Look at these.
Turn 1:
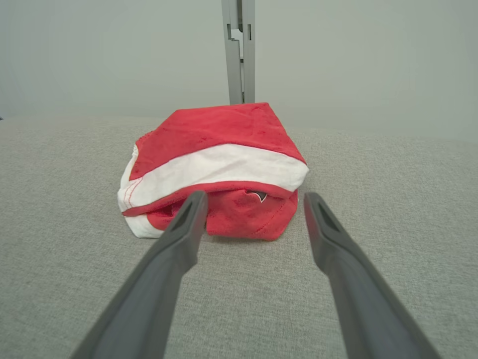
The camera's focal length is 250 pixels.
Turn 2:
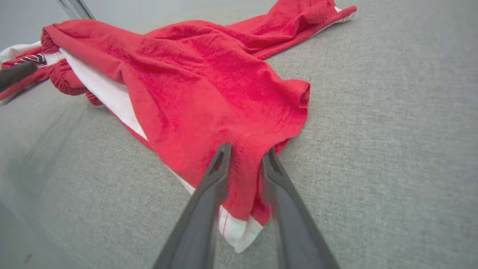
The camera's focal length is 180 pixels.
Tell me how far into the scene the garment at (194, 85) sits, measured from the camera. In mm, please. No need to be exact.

158

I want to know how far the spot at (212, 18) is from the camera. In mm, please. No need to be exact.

318

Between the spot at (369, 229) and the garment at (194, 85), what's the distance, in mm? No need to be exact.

153

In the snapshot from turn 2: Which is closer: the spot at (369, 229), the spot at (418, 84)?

spot at (369, 229)

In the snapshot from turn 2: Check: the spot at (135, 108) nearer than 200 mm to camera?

Yes.

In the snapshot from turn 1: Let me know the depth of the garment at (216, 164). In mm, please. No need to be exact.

205

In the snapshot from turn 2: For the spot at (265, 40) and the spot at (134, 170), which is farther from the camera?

spot at (265, 40)

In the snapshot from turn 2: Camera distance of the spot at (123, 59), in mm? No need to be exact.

169

